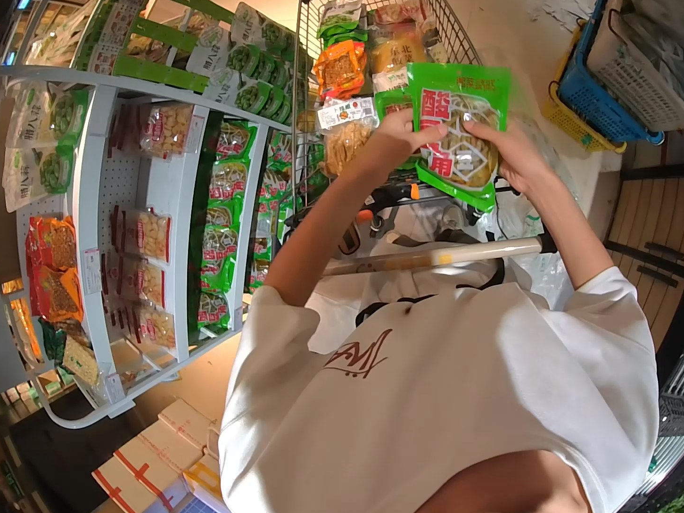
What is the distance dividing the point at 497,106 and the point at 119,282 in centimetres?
102.4

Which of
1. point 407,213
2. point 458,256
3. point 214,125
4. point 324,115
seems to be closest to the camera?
point 458,256

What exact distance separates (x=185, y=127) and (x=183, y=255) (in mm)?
341

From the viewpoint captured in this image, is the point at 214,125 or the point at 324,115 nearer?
the point at 324,115

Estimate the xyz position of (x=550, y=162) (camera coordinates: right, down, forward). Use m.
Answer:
(0.963, -0.438, 1.032)

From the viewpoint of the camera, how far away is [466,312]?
295 millimetres

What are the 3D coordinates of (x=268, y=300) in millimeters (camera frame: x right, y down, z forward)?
(-86, 51, 330)

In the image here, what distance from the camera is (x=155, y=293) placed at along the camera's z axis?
765mm

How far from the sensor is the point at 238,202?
0.933 meters

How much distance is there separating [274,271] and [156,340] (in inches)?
28.04

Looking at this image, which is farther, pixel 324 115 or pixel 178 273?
pixel 178 273

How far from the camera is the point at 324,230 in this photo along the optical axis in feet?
1.165

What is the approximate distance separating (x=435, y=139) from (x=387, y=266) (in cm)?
21.4

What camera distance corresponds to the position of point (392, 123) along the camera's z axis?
33.3 centimetres

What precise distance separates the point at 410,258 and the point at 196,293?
818 millimetres

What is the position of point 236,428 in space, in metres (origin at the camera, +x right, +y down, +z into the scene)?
(-0.093, 0.148, 0.206)

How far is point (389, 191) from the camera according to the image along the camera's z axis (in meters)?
0.475

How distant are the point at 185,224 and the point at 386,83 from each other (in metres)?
0.654

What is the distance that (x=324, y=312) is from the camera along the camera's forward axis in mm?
1647

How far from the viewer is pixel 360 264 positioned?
19.00 inches

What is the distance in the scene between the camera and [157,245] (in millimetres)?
710

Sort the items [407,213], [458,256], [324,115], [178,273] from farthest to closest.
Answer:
[407,213] > [178,273] > [324,115] > [458,256]
